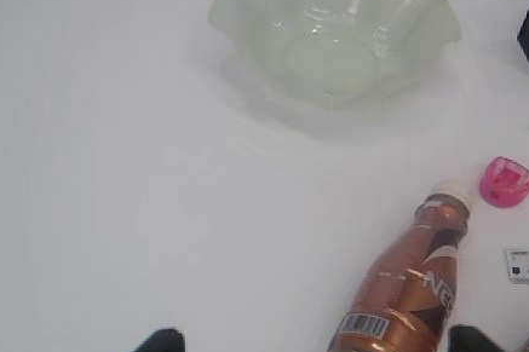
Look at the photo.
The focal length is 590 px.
Input: To narrow the gap between the bottle located at (383, 347) and the pink pencil sharpener located at (506, 184) by nudging only the pink pencil sharpener located at (506, 184), which side of the pink pencil sharpener located at (506, 184) do you touch, left or right, in the camera's view? Answer in JSON.
Output: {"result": "right"}
Input: Approaching the pink pencil sharpener located at (506, 184) to sweep it apart from the bottle located at (383, 347): come at it from the left or right, in camera terms? Answer in JSON.
Output: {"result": "left"}
